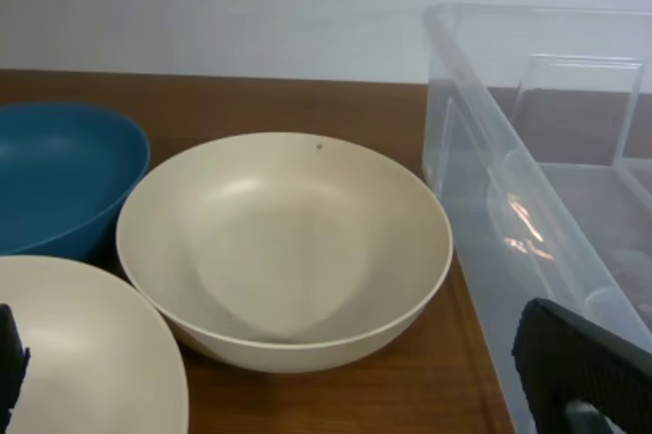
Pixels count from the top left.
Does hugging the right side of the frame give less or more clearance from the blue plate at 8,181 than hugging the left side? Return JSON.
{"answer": "more"}
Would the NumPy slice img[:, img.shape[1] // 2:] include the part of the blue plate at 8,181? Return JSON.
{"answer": "no"}
